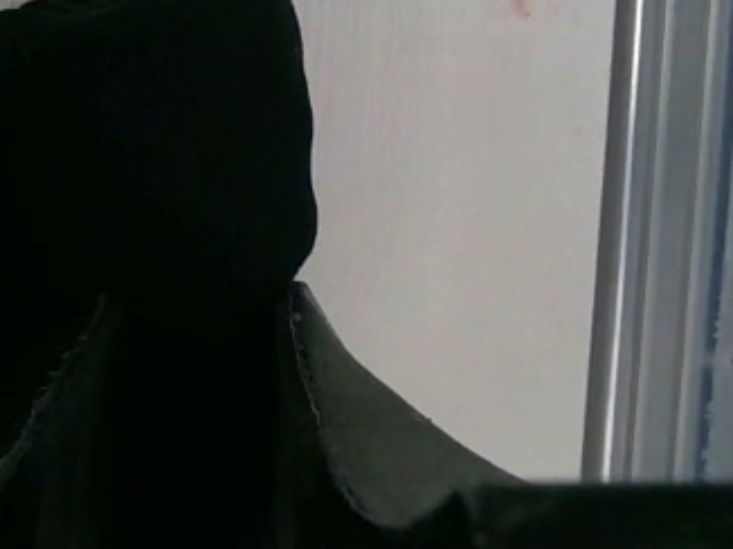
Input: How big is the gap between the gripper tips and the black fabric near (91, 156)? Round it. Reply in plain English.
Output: Straight-line range from the fingertips to the black fabric near (91, 156): 4 cm.
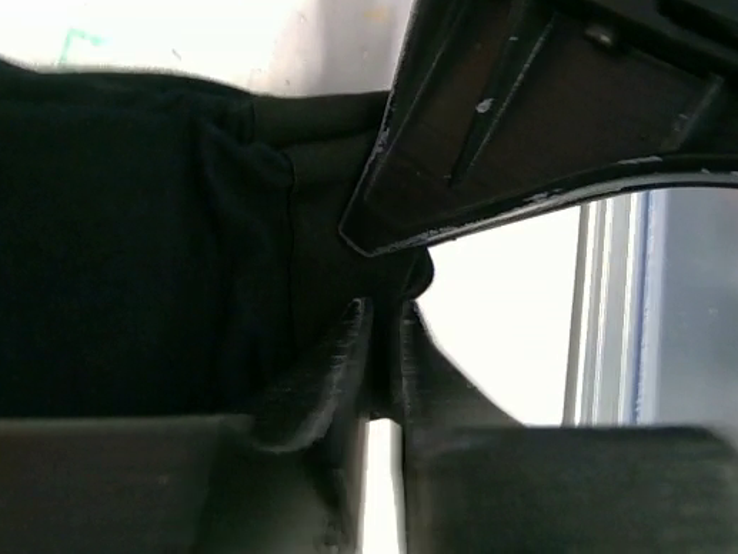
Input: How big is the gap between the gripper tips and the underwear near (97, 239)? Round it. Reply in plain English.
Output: Straight-line range from the fingertips to the underwear near (97, 239): 7 cm.
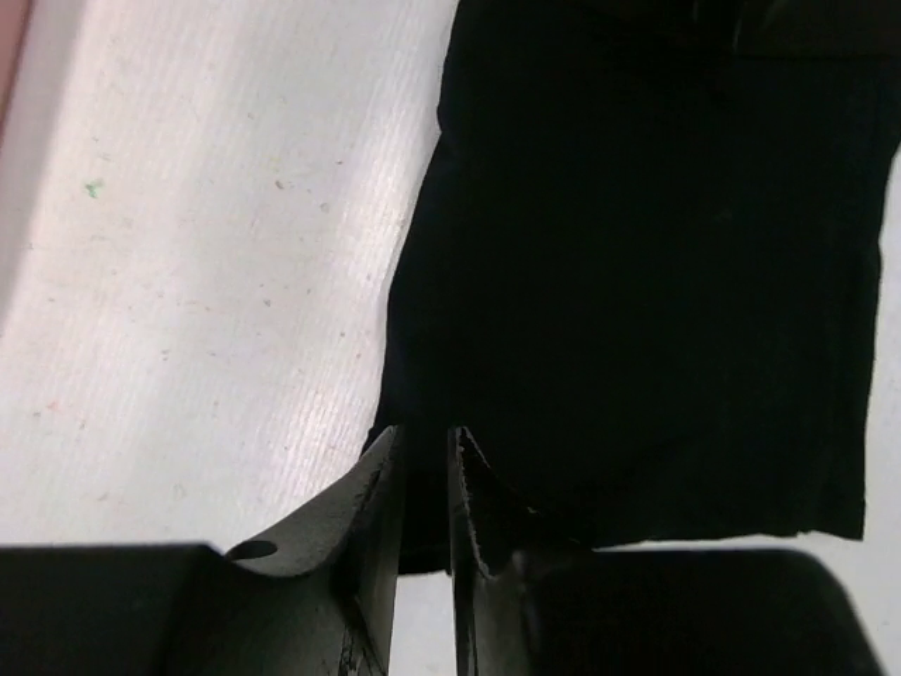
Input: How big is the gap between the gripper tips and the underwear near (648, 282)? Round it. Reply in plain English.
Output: Straight-line range from the fingertips to the underwear near (648, 282): 11 cm.
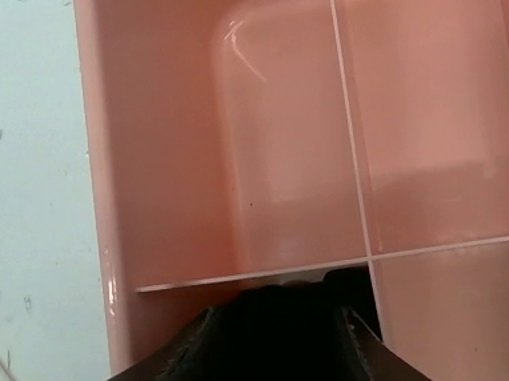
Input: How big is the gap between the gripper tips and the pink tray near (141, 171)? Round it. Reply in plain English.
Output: Straight-line range from the fingertips to the pink tray near (141, 171): 6 cm.
